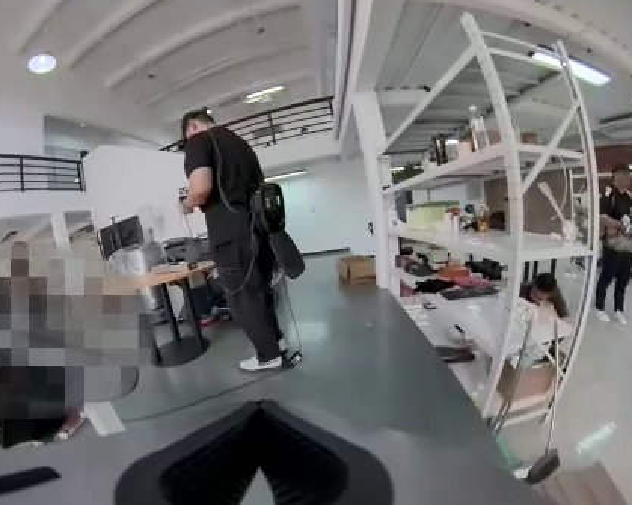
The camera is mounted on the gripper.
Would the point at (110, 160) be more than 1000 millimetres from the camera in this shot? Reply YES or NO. YES.
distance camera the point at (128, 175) Approximately 340.3 centimetres.
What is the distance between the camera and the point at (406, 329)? Approximately 172.8 centimetres.
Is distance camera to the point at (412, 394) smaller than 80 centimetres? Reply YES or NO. NO.
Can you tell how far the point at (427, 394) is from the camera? Approximately 102.7 centimetres.
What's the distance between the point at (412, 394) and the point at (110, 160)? Approximately 579.3 centimetres.
